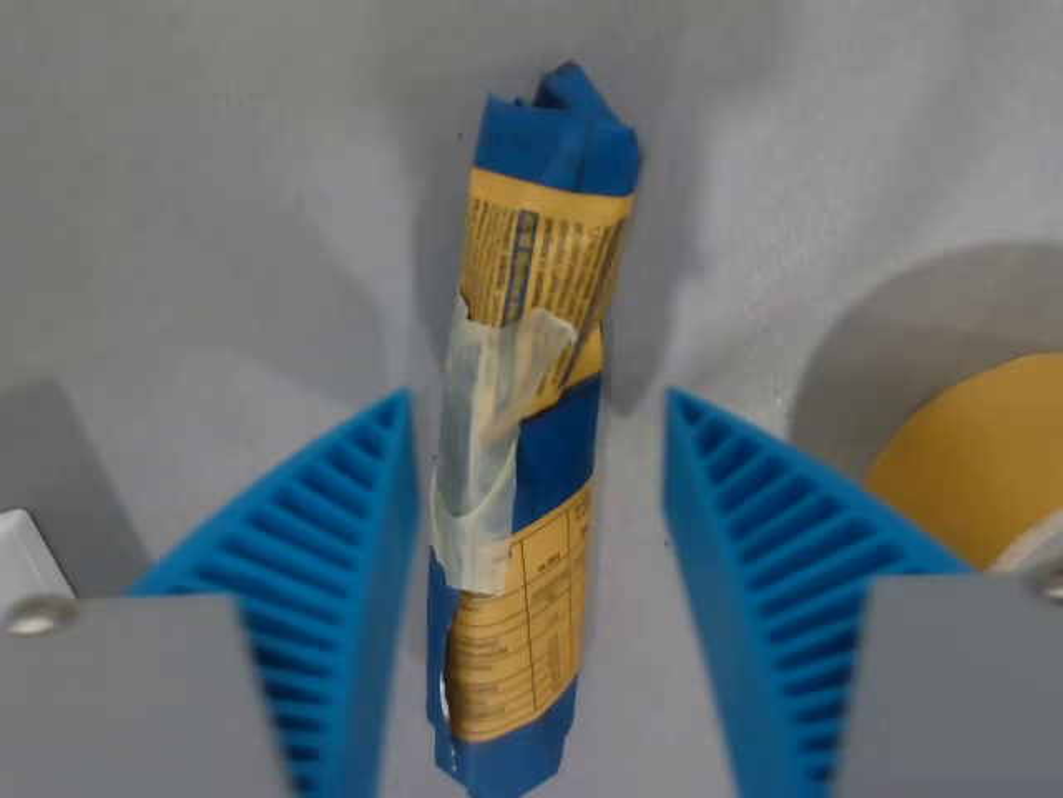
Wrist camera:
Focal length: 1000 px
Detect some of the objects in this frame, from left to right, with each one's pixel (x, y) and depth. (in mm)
- white plastic object: [29, 567], 226 mm
- blue and yellow wrapper: [553, 178], 165 mm
- yellow tape roll: [979, 467], 197 mm

